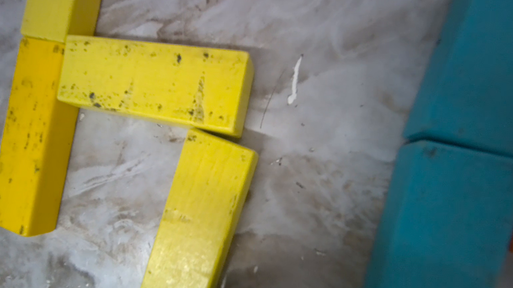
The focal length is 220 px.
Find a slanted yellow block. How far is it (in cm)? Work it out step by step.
Position in the image: (41, 119)
Opposite edges: (19, 234), (54, 42)
Size in pixels = sqrt((54 - 19)**2 + (234 - 42)**2) = 195 px
Physical size ~ 8.9 cm
Distance from the camera = focal length * physical size / size in pixels = 220 * 8.9 / 195 = 10.0 cm
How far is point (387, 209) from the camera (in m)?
0.080
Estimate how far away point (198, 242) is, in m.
0.088
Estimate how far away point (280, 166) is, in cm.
9.5
